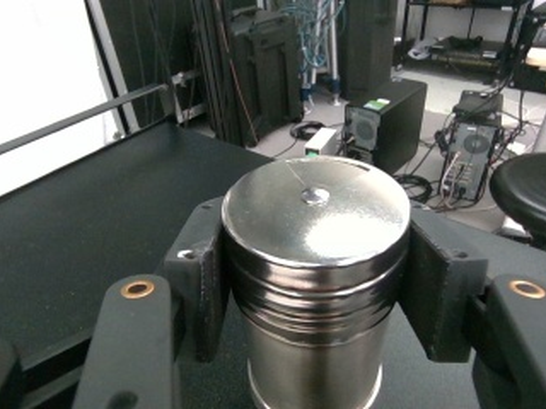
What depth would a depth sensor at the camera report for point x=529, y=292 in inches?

2.6

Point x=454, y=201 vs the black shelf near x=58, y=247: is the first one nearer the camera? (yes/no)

No.

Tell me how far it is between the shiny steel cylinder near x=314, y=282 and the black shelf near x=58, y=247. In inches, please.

7.2

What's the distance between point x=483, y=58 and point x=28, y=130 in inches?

100.3

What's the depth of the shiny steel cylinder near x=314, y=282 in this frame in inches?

2.4

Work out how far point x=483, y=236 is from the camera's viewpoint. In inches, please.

7.1

